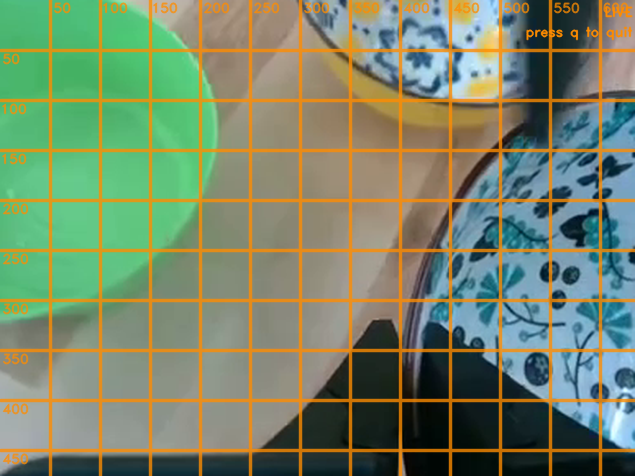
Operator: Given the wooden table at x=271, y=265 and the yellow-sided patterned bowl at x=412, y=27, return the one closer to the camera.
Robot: wooden table
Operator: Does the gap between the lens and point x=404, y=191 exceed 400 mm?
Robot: No.
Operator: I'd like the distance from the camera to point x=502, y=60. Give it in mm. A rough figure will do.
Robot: 241
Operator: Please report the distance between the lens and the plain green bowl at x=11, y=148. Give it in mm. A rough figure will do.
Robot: 216
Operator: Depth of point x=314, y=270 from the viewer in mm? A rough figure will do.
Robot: 211
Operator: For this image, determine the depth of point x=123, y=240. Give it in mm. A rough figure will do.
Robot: 208
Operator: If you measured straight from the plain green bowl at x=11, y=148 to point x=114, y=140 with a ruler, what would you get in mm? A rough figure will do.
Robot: 38
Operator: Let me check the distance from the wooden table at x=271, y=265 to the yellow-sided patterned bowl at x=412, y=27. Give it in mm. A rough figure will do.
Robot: 132
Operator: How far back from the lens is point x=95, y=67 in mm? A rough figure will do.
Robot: 215
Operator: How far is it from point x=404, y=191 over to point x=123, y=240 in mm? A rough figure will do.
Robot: 114
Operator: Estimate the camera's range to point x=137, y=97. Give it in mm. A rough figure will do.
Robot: 221
